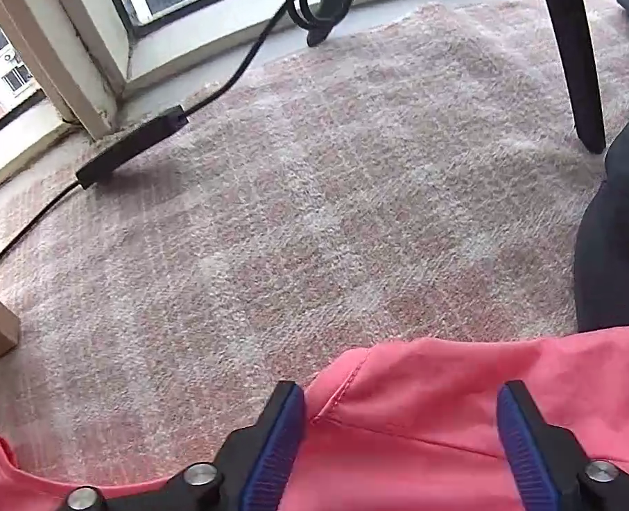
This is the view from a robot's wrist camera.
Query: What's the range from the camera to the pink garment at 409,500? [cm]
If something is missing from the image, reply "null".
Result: 11.0cm
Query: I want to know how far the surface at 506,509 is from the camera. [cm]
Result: 9.9cm
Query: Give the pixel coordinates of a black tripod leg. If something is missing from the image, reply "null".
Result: 575,36
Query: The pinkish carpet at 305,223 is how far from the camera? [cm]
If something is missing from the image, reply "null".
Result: 17.6cm
